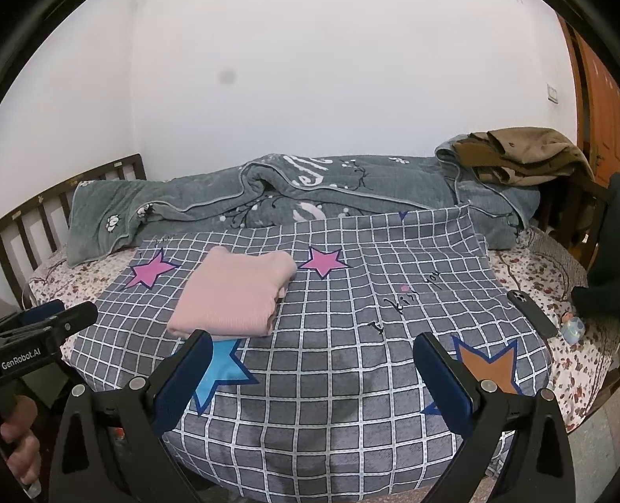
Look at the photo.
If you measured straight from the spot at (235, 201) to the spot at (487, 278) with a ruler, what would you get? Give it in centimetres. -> I get 72.7 centimetres.
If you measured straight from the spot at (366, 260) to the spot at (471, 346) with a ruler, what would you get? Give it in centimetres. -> I get 31.2 centimetres.
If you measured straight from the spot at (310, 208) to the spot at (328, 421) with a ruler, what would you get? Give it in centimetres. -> I get 55.5 centimetres.
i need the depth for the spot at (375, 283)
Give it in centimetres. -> 46.9 centimetres.
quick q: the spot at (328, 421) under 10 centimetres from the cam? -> no
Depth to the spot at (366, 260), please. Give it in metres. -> The spot at (366, 260) sits about 0.552 metres away.
